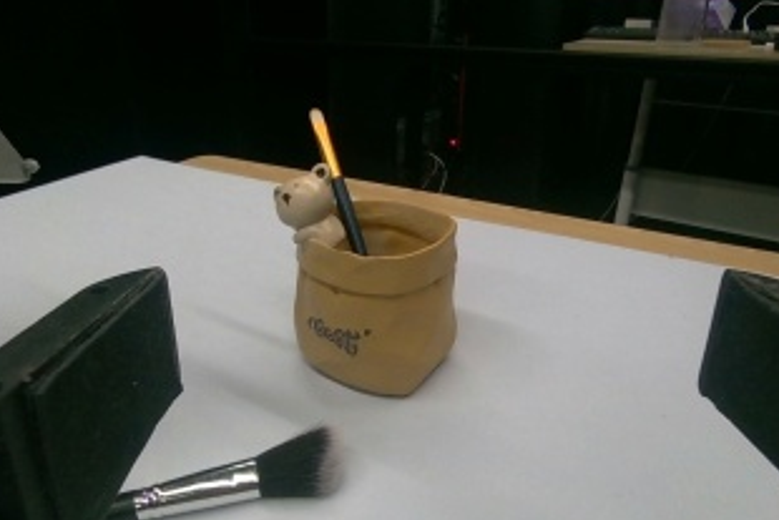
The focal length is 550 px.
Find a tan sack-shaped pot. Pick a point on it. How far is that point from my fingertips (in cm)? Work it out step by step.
Where the fingertips would meet: at (436, 305), depth ≈ 11.2 cm
Tan sack-shaped pot: at (373, 302), depth ≈ 24.3 cm
Ahead = object depth − fingertip depth = 24.3 − 11.2 = 13.1 cm
Right of the fingertips ≈ -1.8 cm
Down from the fingertips ≈ 0.6 cm
Straight-line distance = √(ahead² + right² + down²) = √(13.1² + (-1.8)² + 0.6²) = 13.2 cm
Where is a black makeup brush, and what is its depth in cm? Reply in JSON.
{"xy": [292, 471], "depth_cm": 21.2}
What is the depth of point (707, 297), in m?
0.348
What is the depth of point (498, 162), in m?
1.720
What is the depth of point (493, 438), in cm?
24.3
